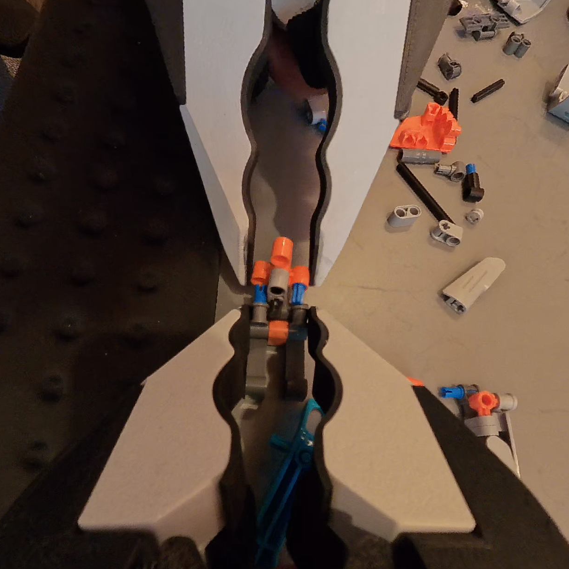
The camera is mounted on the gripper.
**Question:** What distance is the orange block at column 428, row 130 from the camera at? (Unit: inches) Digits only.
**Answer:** 9.6

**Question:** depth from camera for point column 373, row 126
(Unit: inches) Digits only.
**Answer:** 5.4

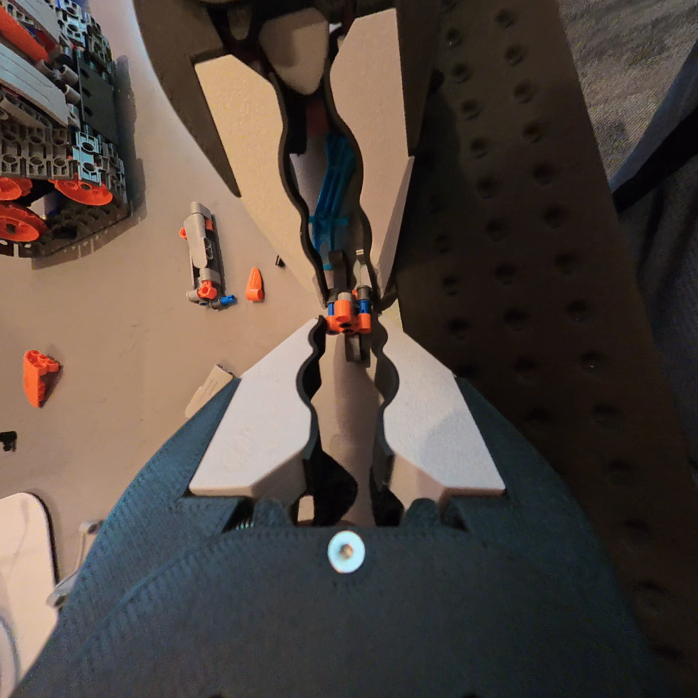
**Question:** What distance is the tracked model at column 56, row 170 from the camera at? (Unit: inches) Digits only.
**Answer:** 7.4

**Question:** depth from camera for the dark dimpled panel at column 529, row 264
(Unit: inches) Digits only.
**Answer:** 5.2

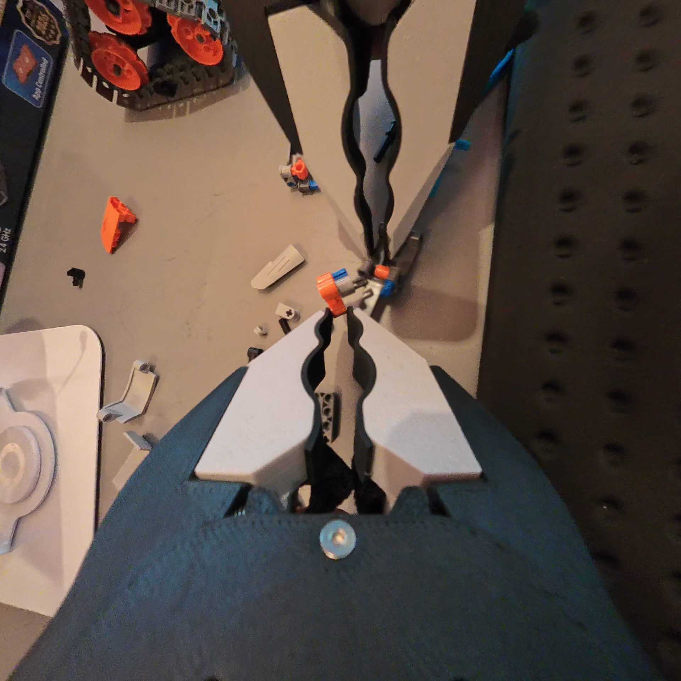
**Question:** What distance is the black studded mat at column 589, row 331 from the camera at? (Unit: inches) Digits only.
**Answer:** 4.9

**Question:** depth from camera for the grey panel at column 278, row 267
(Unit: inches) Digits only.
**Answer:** 7.4

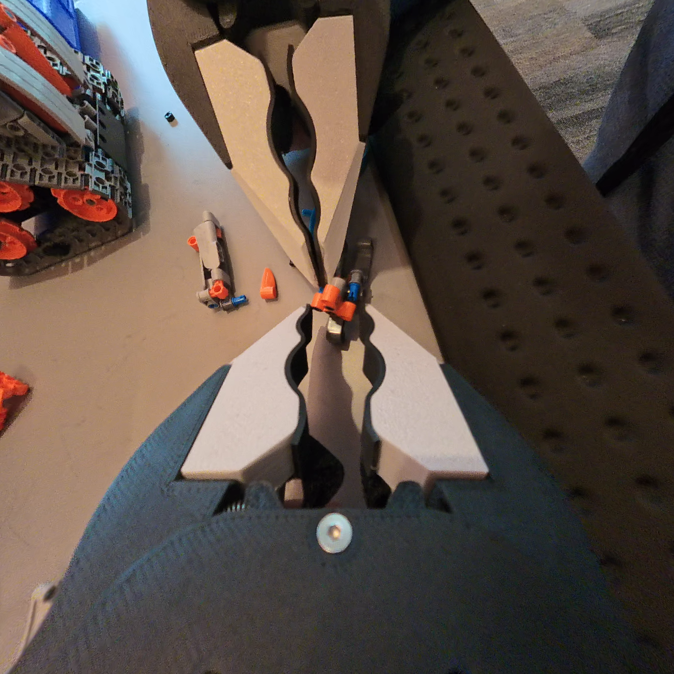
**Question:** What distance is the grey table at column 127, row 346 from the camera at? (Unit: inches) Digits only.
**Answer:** 7.5

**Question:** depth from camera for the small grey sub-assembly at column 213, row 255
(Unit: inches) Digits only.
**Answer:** 7.2

